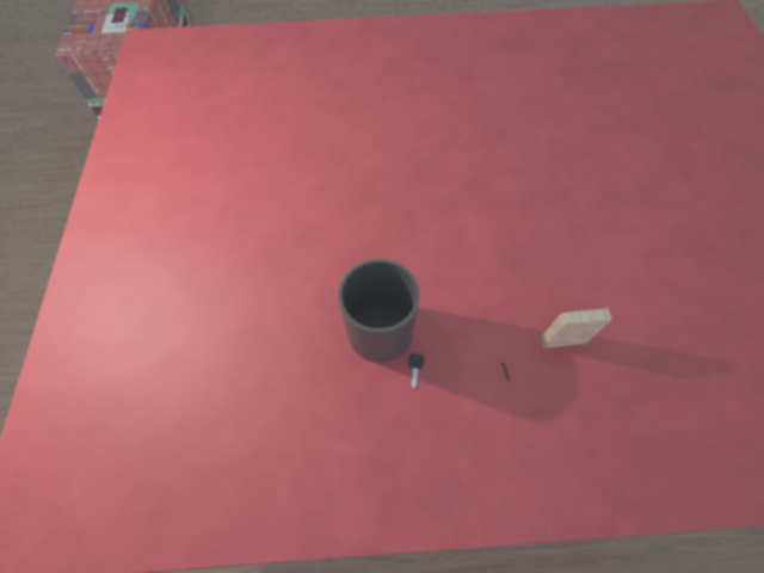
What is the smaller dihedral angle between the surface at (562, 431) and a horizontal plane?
approximately 0 degrees
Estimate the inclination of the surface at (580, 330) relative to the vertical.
approximately 0 degrees
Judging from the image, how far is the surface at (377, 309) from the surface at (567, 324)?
approximately 25.3 centimeters
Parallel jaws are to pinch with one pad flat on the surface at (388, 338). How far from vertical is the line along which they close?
approximately 89 degrees
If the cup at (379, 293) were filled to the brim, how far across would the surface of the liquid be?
approximately 8.8 centimeters
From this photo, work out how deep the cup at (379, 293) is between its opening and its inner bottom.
approximately 11.2 centimeters
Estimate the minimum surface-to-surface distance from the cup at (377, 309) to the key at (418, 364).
approximately 0.7 centimeters
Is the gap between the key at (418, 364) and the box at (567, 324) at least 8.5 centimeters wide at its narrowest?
yes
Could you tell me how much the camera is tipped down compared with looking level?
approximately 63 degrees
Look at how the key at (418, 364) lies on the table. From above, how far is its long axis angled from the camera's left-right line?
approximately 82 degrees
